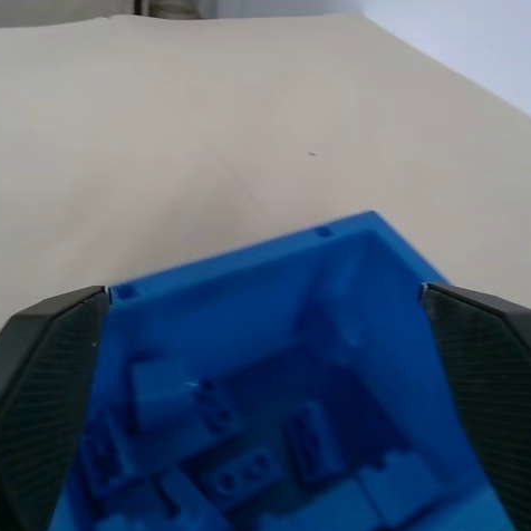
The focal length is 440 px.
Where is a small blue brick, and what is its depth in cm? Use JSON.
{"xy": [109, 469], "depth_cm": 15.6}
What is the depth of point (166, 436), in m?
0.17
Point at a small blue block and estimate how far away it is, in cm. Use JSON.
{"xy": [315, 446], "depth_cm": 18.3}
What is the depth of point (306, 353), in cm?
22.0
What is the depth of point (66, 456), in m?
0.07
